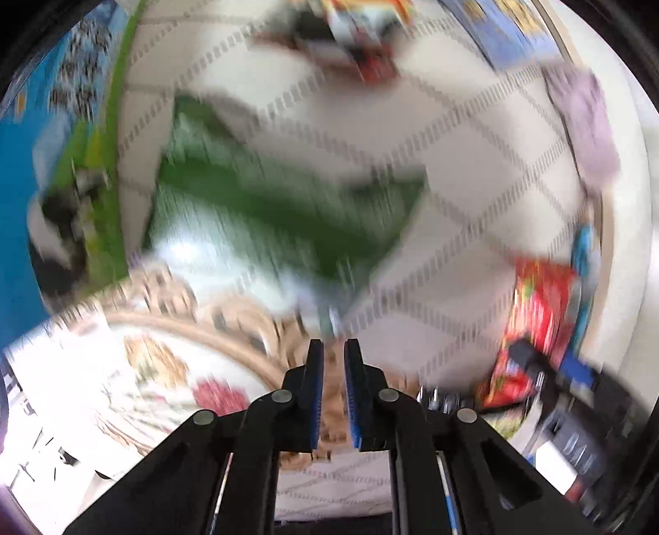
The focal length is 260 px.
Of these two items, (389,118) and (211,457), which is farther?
(389,118)

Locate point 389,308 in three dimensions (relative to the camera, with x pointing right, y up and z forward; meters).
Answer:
(0.022, -0.015, 0.092)

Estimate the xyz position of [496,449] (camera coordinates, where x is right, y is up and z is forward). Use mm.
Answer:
(46, -49, 44)

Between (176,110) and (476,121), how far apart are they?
0.116m

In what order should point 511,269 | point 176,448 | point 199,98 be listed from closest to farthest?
point 176,448 → point 199,98 → point 511,269

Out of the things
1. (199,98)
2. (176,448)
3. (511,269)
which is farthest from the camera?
(511,269)

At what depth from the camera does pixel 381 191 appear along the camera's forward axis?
8.1 centimetres

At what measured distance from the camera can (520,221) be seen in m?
0.085

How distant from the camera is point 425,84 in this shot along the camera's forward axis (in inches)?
2.82

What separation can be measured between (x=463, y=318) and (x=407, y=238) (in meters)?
0.044

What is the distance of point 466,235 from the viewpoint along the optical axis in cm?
8.6

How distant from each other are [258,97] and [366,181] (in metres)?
0.049

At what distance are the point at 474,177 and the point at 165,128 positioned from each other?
0.394 ft

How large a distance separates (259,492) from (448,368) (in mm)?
97

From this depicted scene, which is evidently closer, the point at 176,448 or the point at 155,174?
the point at 176,448

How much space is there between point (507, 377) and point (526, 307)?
0.142ft

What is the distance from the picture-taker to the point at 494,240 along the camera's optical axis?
0.285 ft

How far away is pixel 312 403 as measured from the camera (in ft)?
0.231

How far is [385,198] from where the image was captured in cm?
8.2

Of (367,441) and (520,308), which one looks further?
(520,308)

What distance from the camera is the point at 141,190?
7.8 centimetres

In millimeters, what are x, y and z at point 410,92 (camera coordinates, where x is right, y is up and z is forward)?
(29, 64, 73)

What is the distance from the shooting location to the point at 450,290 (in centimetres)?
9.1
